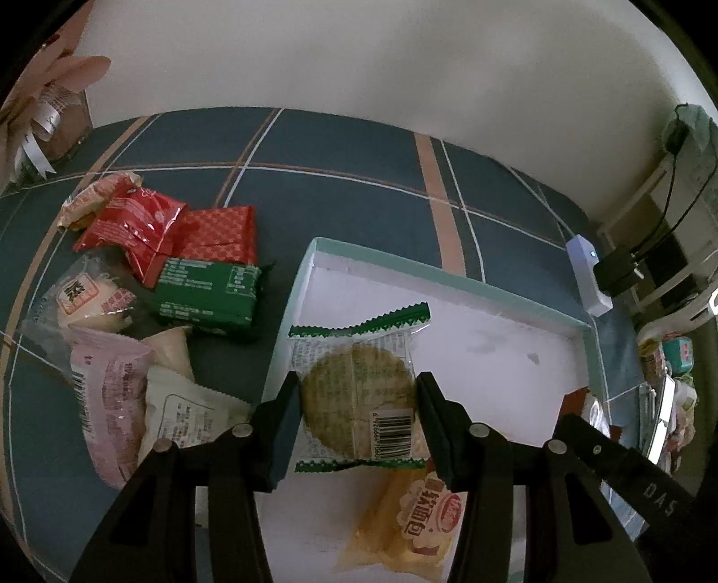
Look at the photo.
Of pixel [414, 458] and pixel [199, 102], the one nearer the lens is pixel [414, 458].
Given pixel [261, 355] and pixel [439, 512], the farther one from the lens is pixel [261, 355].
Along the camera's viewing axis, pixel [205, 420] is 4.5 in out.
In the real scene, pixel [205, 420] and pixel [414, 458] are separated by 4.0 in, point to point.
Out of pixel [414, 134] and pixel [293, 201], the one further from the camera is pixel [414, 134].
